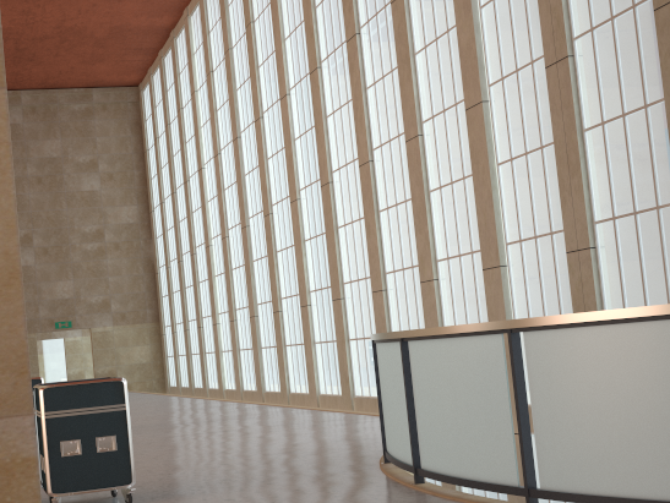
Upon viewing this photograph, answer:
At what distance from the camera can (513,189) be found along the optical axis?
22.6 meters

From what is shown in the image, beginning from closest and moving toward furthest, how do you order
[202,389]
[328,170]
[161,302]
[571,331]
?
[571,331] → [328,170] → [202,389] → [161,302]

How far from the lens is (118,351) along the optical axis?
60.0m

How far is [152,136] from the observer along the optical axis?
5972 cm

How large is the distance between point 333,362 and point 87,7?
73.7ft

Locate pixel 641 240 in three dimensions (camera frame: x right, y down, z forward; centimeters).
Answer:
(511, -17, 1871)

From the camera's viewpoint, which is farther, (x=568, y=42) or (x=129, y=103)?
(x=129, y=103)

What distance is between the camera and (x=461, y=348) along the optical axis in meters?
11.0

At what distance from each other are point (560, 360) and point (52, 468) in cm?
617

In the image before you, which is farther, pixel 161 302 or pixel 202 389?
pixel 161 302

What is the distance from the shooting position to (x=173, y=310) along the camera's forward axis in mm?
57084

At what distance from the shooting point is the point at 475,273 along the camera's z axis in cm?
2441

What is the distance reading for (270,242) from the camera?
3893 centimetres

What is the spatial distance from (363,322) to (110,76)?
33084mm

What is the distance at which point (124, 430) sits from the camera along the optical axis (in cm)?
1277

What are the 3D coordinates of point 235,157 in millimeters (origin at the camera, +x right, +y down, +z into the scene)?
(-3914, -3707, 42598)

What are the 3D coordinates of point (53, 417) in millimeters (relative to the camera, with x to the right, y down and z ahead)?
(-3322, 1966, 12520)

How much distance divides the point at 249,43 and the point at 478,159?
59.3ft

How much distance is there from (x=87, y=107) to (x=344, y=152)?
33.1 meters

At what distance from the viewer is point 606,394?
30.5 feet

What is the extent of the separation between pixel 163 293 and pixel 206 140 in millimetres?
14781

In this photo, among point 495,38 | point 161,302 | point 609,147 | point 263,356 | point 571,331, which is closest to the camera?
point 571,331

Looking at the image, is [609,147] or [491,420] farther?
[609,147]
